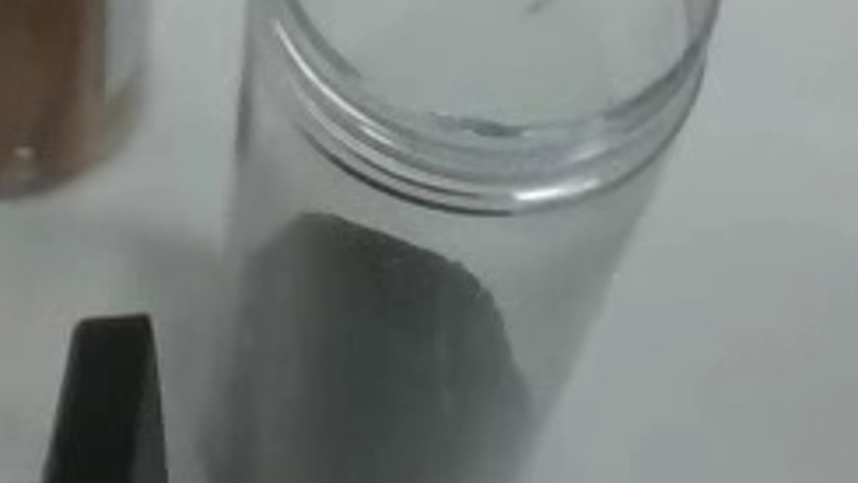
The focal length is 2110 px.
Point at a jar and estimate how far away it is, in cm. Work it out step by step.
Location: (481, 1)
Edge pixels: (240, 130), (631, 227)
Apparent span = sqrt((631 - 240)^2 + (227 - 130)^2) = 403 px
Actual span ≈ 5.9 cm
Distance = focal length * actual span / apparent span = 2110 * 5.9 / 403 = 30.9 cm
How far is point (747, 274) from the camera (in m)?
0.455
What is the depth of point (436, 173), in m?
0.285
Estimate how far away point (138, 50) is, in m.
0.441
